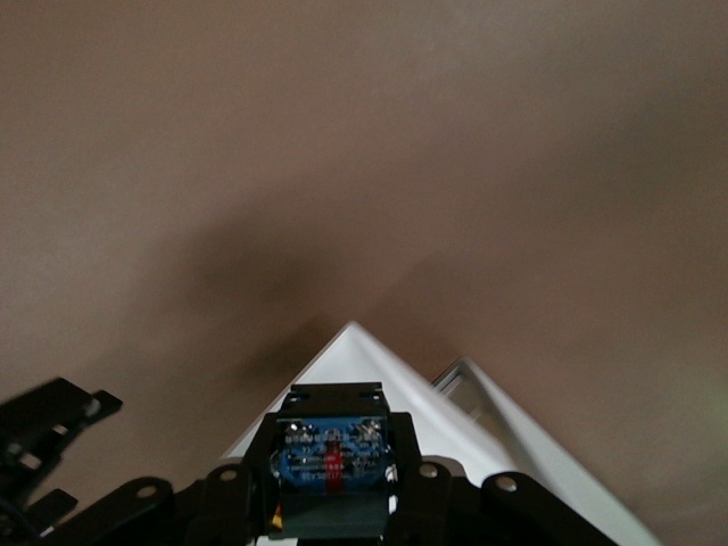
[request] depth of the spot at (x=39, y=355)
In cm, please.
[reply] 45.5
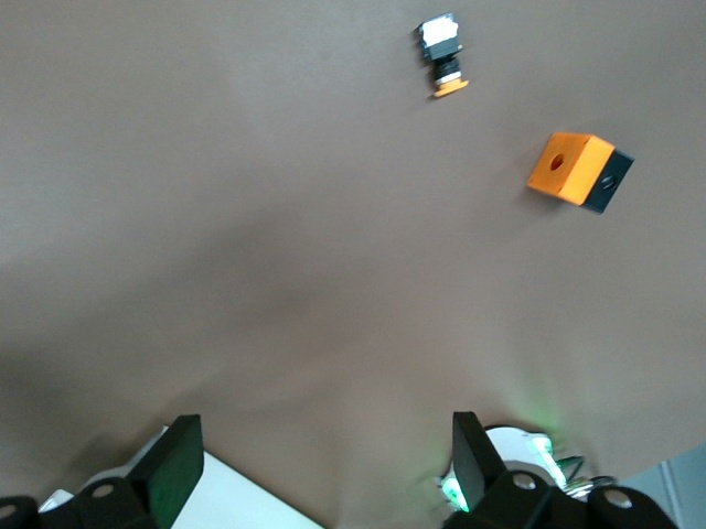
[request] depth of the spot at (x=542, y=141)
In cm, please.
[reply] 53.4
